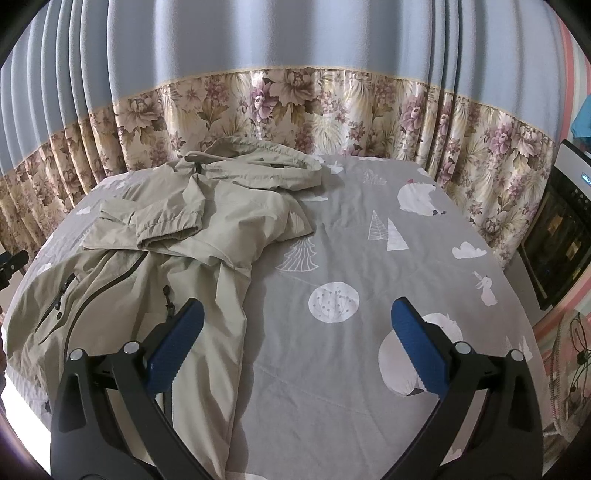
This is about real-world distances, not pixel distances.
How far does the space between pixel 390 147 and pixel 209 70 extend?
621 mm

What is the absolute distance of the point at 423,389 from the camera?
16.2 cm

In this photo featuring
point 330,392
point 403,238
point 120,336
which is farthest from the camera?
point 403,238

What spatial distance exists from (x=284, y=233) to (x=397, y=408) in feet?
0.846

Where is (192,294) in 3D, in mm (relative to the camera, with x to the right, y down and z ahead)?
(-125, 70, 251)

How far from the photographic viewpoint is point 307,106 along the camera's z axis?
0.626 meters

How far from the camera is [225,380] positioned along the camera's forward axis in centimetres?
18.0

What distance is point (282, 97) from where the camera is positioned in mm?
557

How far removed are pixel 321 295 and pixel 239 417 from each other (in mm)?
161

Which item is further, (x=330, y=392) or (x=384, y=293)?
(x=384, y=293)

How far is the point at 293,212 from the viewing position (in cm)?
31.8

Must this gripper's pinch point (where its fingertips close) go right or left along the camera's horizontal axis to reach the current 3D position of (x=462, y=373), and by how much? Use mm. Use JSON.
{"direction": "right", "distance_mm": 54}

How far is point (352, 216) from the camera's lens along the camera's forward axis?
0.372 meters

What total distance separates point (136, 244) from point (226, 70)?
0.546 metres

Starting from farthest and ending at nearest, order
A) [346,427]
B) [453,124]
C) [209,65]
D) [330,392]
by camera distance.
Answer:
1. [453,124]
2. [209,65]
3. [330,392]
4. [346,427]

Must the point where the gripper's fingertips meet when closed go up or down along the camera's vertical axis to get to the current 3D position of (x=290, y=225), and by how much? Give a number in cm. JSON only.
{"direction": "up", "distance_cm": 5.2}

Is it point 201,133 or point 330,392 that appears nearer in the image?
point 330,392

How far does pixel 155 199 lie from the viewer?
0.396 metres

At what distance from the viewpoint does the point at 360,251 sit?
0.311 metres

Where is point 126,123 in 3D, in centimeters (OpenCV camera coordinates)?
(-53.6, -35.9, 50.9)

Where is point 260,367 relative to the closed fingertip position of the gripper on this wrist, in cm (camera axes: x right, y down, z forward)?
(-3.5, 9.0, 6.4)

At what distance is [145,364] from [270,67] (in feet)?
2.133

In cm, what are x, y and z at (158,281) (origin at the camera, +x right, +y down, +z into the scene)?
(-18.4, 6.0, 26.3)

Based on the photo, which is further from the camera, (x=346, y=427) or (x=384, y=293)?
(x=384, y=293)

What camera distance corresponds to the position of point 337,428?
0.144m

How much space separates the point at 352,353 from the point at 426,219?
28.7 cm

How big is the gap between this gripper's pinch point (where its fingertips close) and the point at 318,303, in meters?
0.129
